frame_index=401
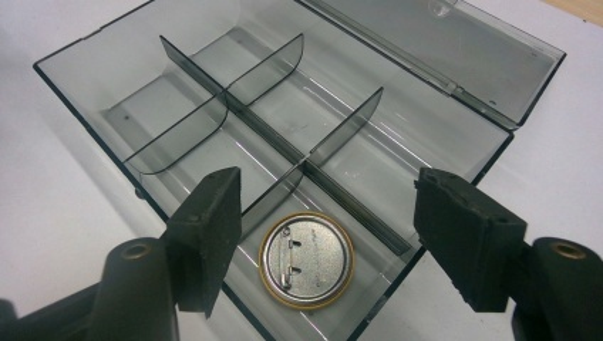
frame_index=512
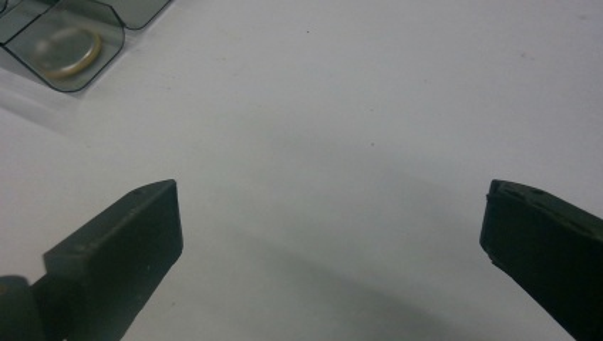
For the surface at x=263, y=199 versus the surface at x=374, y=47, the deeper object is the surface at x=374, y=47.
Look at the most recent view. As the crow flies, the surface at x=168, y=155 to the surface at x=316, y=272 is 10.1 cm.
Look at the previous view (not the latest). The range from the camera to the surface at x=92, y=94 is 19.3 cm.
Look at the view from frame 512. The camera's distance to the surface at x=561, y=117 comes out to 16.3 cm.
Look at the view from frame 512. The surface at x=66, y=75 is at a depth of 19.6 cm.
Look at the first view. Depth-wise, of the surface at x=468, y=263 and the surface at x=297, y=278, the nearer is the surface at x=468, y=263.
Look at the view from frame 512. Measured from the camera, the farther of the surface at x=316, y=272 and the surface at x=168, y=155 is the surface at x=168, y=155.
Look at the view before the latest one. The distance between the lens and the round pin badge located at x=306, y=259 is 14.1 cm.
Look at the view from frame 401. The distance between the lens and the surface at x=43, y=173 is 16.8 cm.
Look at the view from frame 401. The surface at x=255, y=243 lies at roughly 14.8 cm from the camera.
